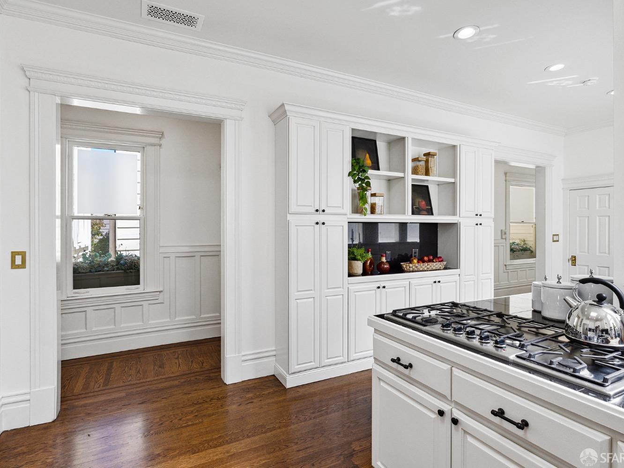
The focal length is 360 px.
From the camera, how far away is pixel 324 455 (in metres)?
2.17

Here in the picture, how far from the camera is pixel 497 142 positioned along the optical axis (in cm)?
478

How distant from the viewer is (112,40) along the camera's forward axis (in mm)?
2740

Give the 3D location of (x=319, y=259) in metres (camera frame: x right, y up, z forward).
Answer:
(0.06, -0.23, 3.23)

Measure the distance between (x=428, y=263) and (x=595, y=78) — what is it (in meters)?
2.59

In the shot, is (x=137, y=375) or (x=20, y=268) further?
(x=137, y=375)

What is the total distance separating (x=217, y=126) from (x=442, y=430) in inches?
159

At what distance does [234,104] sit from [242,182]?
26.7 inches

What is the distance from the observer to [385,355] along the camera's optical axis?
1834 millimetres

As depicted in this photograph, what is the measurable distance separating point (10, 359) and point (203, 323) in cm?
213

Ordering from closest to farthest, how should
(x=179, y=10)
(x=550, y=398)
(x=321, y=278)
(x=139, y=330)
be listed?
1. (x=550, y=398)
2. (x=179, y=10)
3. (x=321, y=278)
4. (x=139, y=330)

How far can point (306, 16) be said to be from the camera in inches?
105

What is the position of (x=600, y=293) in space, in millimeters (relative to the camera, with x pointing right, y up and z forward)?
(1077, -224, 1379)

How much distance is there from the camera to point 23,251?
2446 millimetres

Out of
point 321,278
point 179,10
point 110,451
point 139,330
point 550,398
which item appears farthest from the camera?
point 139,330

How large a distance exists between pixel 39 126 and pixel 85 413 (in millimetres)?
2089

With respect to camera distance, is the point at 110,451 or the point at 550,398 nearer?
the point at 550,398

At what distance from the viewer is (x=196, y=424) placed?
8.14 ft

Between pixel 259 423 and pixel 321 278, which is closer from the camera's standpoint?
pixel 259 423

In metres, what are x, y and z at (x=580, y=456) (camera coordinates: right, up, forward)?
(0.75, -0.62, 1.03)

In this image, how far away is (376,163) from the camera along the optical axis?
151 inches

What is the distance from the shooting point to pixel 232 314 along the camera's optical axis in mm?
3180

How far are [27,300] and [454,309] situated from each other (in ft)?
9.18
